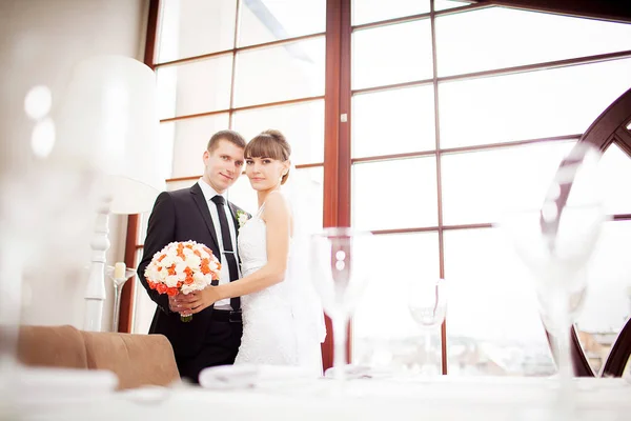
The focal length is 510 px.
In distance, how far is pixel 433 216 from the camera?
8.84ft

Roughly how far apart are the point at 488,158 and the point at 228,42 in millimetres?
1892

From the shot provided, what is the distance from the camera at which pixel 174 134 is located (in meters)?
3.49

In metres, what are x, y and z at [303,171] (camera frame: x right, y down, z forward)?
(-0.07, -0.23, 2.98)

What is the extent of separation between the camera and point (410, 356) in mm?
2225

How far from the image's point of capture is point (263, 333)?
71.7 inches

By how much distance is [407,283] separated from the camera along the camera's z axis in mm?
917

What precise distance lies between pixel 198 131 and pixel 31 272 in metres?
2.82

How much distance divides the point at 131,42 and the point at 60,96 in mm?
1138

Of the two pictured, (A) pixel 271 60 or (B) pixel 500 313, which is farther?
(A) pixel 271 60

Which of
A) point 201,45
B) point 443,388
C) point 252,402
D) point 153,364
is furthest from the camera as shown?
point 201,45

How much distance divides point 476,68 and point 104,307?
8.84 ft

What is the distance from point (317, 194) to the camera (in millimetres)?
2902

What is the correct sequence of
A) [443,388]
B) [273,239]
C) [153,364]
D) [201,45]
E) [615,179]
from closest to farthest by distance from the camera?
[443,388], [153,364], [273,239], [615,179], [201,45]

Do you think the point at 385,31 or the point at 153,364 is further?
the point at 385,31

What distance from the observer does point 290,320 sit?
6.15 ft

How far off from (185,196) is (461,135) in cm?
150

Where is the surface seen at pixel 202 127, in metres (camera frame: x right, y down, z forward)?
(-0.75, -0.55, 3.41)

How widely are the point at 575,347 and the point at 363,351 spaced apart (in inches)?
39.1

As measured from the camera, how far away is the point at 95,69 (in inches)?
97.8

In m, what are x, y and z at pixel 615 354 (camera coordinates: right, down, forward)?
(1.30, 0.62, 2.22)

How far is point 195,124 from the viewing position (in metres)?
3.45

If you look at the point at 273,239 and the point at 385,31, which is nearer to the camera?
the point at 273,239
